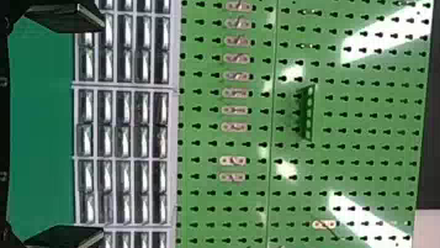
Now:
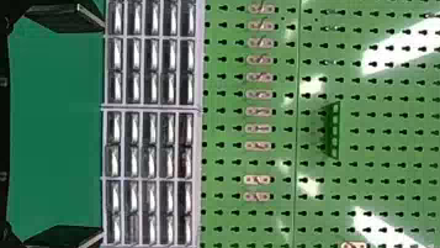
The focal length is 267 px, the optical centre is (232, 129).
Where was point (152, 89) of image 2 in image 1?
[125, 67]
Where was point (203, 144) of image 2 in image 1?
[180, 125]
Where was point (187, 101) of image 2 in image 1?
[162, 80]
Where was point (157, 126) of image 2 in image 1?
[131, 105]
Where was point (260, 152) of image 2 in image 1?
[236, 133]
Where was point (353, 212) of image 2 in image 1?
[324, 192]
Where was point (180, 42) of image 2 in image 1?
[155, 19]
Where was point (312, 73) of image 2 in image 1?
[289, 56]
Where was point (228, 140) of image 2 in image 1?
[205, 121]
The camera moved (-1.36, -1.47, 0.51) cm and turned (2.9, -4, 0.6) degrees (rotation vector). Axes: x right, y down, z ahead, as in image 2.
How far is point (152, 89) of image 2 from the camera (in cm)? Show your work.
Match in image 1: (125, 67)
Lens distortion: small
Corrected for the turn = (125, 67) rotated by (-2.9, 4, -0.6) degrees = (146, 83)
Shift in x = 146 − 152 = -6 px, too small to triangulate
Depth ≈ 62.2 cm
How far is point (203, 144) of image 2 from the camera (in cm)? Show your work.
Match in image 1: (180, 125)
Lens distortion: small
Corrected for the turn = (180, 125) rotated by (-2.9, 4, -0.6) degrees = (199, 139)
Shift in y = 139 − 144 = -5 px, too small to triangulate
Depth ≈ 78.7 cm
